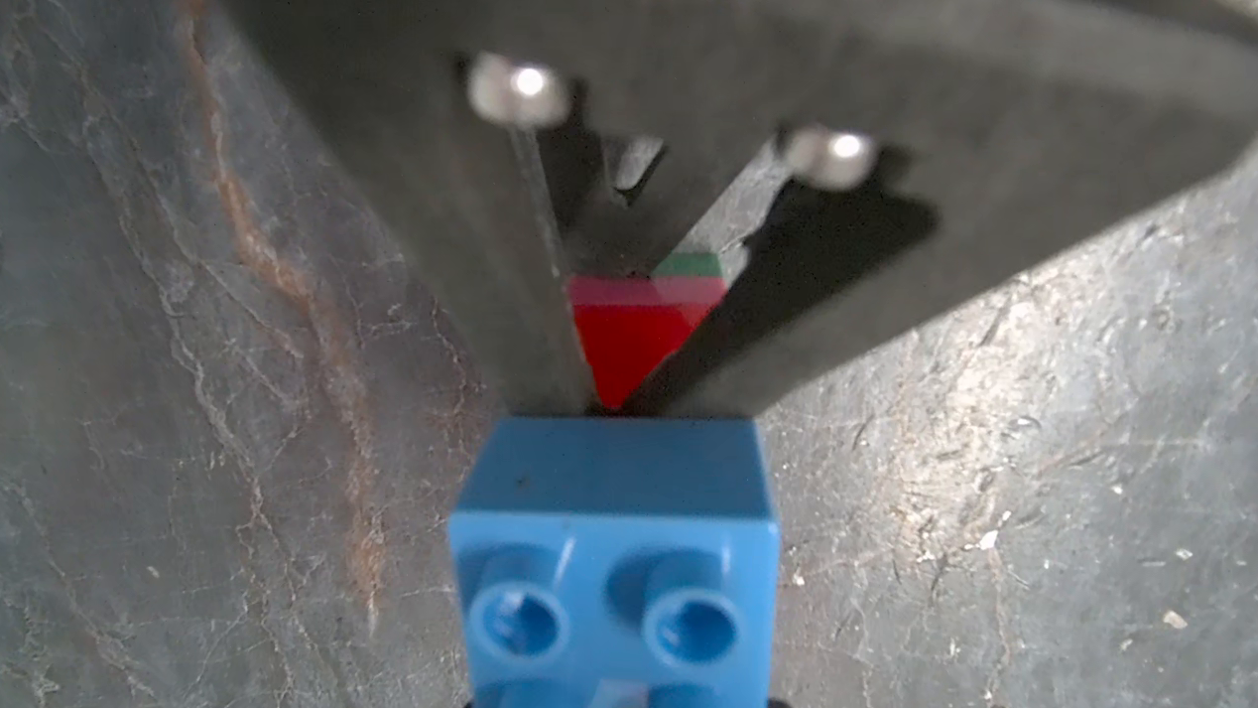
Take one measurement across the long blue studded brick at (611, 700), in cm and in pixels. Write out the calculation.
True span: about 3.0 cm
Opposite edges: (476, 700), (766, 700)
Span in the image = 766 - 476 = 290 px
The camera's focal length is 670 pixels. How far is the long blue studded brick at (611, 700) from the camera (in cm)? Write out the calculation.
Distance from the camera = focal length * true span / span in the image = 670 * 3.0 / 290 = 6.9 cm
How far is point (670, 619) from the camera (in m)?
0.065
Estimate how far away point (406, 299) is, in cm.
15.8
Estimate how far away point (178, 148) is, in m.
0.151
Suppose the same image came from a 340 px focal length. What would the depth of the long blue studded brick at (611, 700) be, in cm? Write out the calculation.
Distance from the camera = focal length * true span / span in the image = 340 * 3.0 / 290 = 3.5 cm
